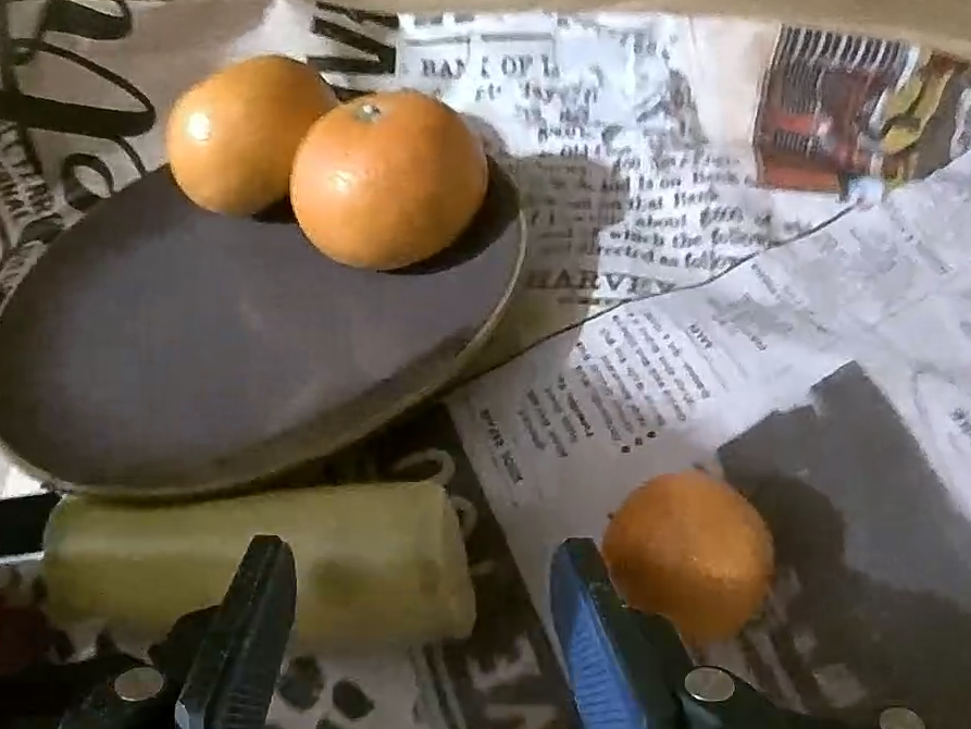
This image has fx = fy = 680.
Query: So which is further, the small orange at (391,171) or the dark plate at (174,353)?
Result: the dark plate
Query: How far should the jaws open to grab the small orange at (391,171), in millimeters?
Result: around 60 millimeters
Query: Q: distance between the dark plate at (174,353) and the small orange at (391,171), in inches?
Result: around 3.8 inches
